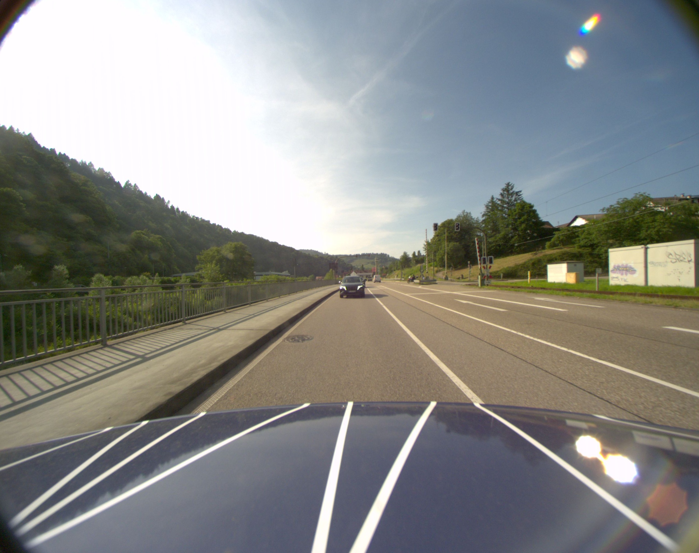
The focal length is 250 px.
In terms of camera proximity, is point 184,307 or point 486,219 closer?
point 184,307

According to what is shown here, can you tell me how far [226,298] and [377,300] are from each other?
9.72 metres

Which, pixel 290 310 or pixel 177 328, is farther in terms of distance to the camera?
pixel 290 310

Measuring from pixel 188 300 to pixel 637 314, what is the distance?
15.0 metres

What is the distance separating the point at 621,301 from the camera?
1054cm

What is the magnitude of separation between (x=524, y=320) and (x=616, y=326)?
217cm

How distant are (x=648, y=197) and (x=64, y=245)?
143m

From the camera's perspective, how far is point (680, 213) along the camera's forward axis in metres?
42.9

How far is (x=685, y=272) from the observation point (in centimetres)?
1554

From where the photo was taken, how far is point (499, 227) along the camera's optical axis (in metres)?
72.7

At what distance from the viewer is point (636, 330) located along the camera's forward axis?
6.47 meters

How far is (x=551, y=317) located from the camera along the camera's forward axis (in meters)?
8.69

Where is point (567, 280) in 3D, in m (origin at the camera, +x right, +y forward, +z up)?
(21.14, 23.98, -0.10)

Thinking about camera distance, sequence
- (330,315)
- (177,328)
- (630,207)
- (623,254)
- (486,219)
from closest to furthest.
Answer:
1. (177,328)
2. (330,315)
3. (623,254)
4. (630,207)
5. (486,219)

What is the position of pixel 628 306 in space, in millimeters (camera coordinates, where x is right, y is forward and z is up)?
(11153, 9874, -1110)

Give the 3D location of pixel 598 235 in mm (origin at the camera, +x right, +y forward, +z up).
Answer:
(49277, 48941, 8644)

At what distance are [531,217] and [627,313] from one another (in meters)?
68.8

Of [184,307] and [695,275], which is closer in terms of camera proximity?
[184,307]

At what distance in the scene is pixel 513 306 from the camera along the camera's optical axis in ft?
37.8

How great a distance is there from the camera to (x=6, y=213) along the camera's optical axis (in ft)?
162

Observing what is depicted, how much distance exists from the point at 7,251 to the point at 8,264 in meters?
3.29

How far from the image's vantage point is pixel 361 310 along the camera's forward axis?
1258 cm

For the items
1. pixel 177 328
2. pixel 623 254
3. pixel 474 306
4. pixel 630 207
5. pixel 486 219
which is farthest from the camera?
pixel 486 219
